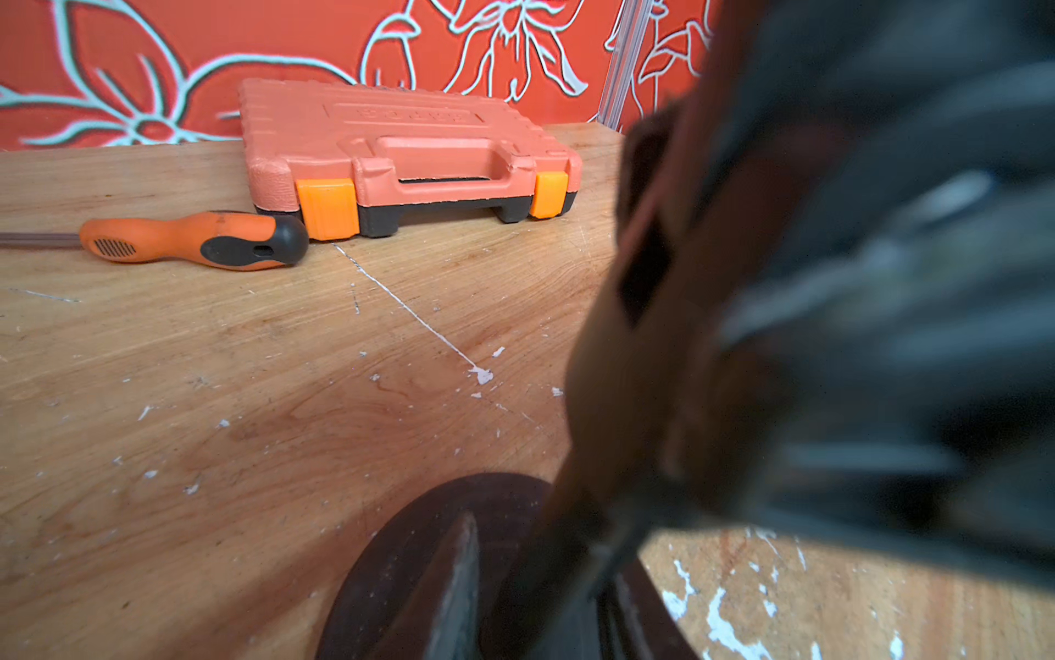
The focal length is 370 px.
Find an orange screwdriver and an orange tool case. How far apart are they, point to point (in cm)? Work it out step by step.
Orange screwdriver: at (225, 239), depth ≈ 21.8 cm
Orange tool case: at (357, 154), depth ≈ 26.2 cm
Difference across the image ≈ 8.7 cm
Depth difference = 26.2 − 21.8 = 4.4 cm
Distance = √(difference across the image² + depth difference²) = √(8.7² + 4.4²) = 9.7 cm
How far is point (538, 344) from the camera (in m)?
0.244
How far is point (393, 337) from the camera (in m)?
0.223
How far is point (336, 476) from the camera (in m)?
0.159
